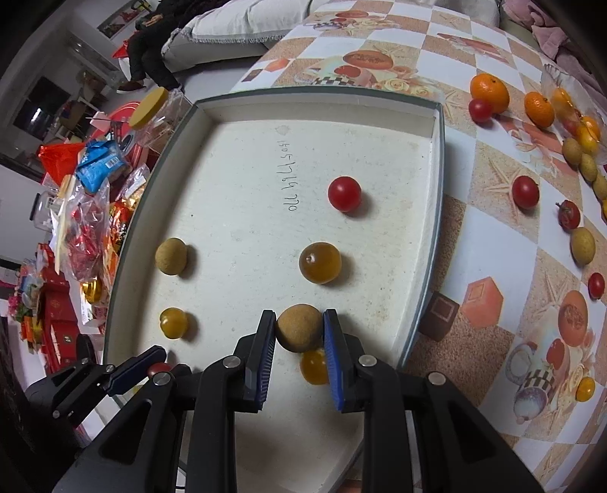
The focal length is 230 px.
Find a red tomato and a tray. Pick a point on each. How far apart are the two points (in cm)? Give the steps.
Red tomato: at (344, 189), depth ~ 12.2 cm
Tray: at (218, 192), depth ~ 17.0 cm
Offset in the image plane ~ 8.9 cm
Depth offset = 17.0 - 12.2 = 4.8 cm
Straight-line distance = sqrt(offset in the image plane**2 + depth offset**2) = sqrt(8.9**2 + 4.8**2) = 10.1 cm
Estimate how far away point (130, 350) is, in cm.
16.9
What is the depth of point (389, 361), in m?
0.11
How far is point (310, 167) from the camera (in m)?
0.15
